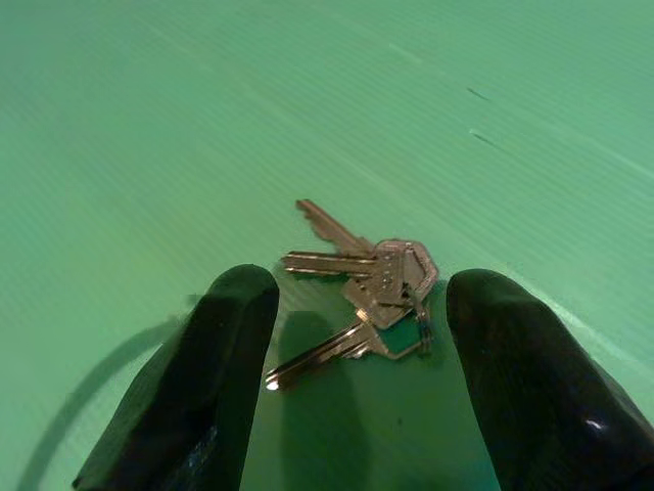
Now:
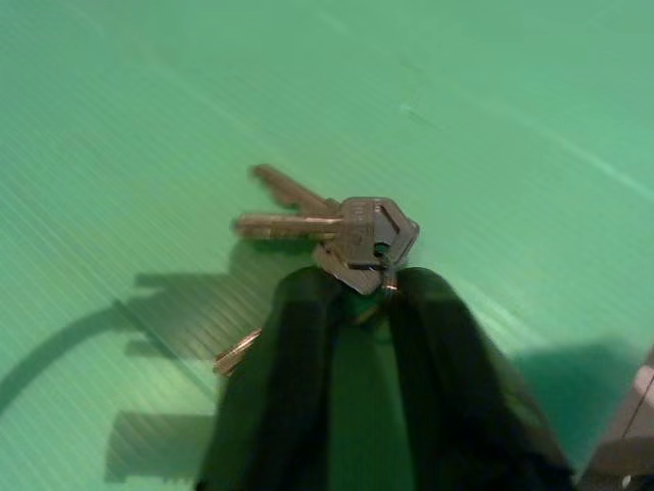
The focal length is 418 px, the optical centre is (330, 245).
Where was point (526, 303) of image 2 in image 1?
[592, 307]
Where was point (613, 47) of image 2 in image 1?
out of view
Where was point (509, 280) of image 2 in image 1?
[576, 287]
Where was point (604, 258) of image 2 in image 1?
out of view
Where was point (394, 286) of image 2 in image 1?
on the gripper
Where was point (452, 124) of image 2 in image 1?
[521, 148]
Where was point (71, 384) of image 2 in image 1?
hidden
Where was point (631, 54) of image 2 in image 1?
out of view
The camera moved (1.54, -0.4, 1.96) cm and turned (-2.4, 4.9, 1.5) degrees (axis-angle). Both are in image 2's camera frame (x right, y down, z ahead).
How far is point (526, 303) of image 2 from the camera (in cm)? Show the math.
Same point in image 1: (592, 307)
Lens distortion: small
Corrected for the turn = (592, 307) rotated by (2.4, -4.9, -1.5) degrees = (545, 281)
Parallax in y = 281 - 303 = -22 px
Pixels from centre = 281 - 245 = 36 px
Depth = (focal length * move down - pixels from centre * move ahead) / parallax = (418 * (-0.4) - 36 * 1.96) / (-22) = (-167.2 - 70.56) / (-22) = -237.76 / (-22) = 10.8 cm
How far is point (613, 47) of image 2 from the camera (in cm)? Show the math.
Same point in image 1: out of view, so can't triangulate
Depth ~ 14.1 cm
